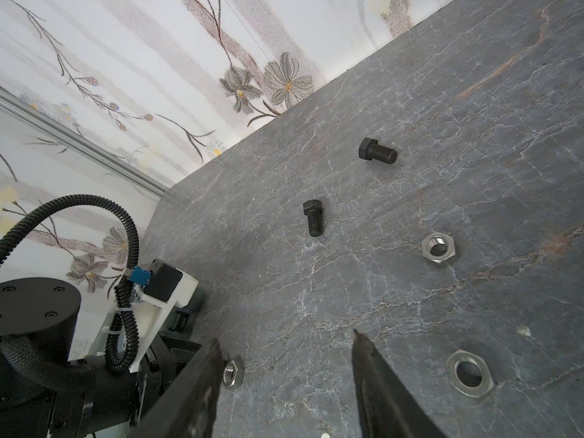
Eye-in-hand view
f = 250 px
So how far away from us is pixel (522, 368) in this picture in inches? About 6.2 inches
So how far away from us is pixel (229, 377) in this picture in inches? About 11.7 inches
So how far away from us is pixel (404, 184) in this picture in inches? About 10.3 inches
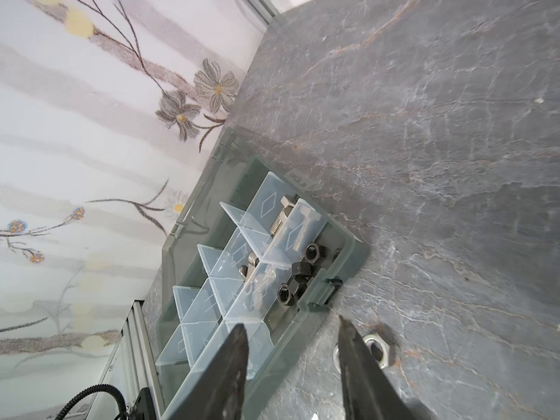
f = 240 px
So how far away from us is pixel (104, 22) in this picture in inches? About 16.8 inches
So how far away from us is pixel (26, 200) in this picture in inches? About 17.7 inches
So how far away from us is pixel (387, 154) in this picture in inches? About 9.4 inches
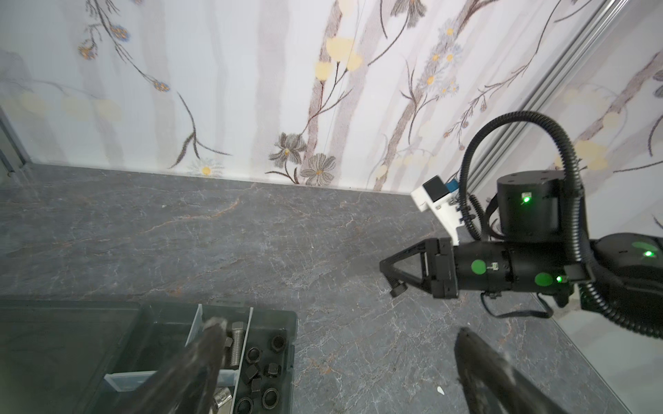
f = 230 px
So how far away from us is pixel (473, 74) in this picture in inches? About 24.5 inches
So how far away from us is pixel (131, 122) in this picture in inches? About 18.2 inches
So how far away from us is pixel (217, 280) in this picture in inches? About 15.3 inches
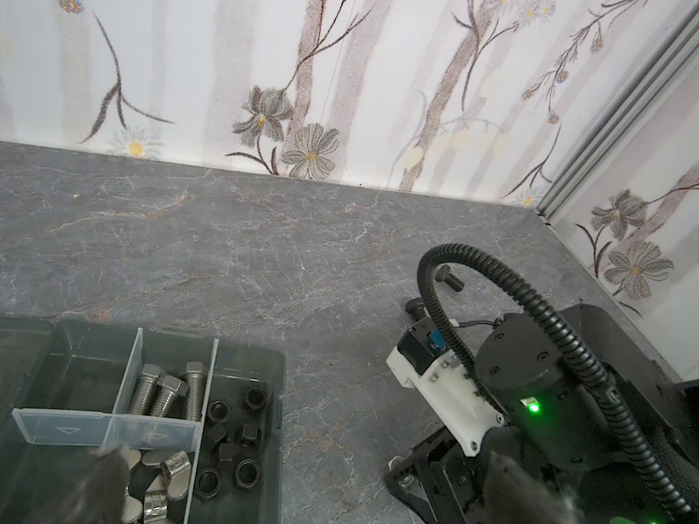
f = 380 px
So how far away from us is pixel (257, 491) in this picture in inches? About 12.2 inches
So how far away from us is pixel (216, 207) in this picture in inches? About 20.5 inches
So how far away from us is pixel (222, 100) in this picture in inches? About 21.7 inches
